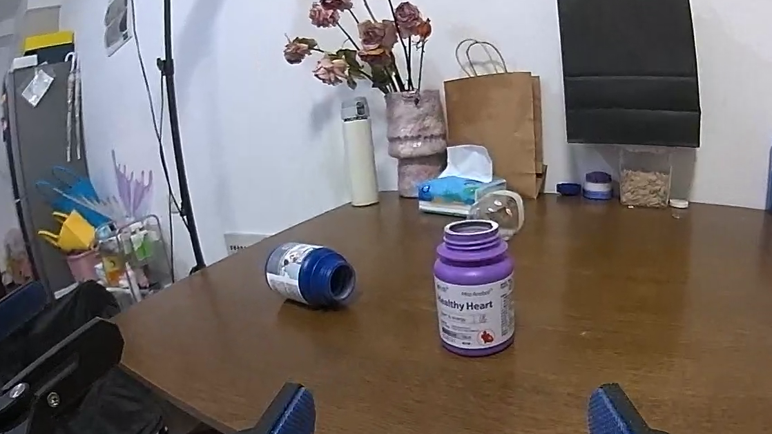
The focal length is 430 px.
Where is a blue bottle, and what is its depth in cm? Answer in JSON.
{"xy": [306, 275], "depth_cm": 40.7}
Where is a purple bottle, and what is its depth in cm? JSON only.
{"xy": [474, 301], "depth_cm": 31.1}
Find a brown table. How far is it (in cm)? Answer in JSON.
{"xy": [666, 321], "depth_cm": 35.0}
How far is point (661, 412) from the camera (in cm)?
24.4
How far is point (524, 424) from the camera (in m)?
0.252
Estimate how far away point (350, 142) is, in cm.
84.6
